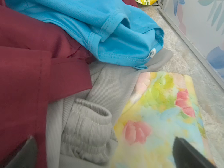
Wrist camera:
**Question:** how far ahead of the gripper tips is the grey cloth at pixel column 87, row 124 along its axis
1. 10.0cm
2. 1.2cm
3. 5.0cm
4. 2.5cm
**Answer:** 4. 2.5cm

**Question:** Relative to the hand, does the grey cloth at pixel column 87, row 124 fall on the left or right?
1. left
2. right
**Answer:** 1. left

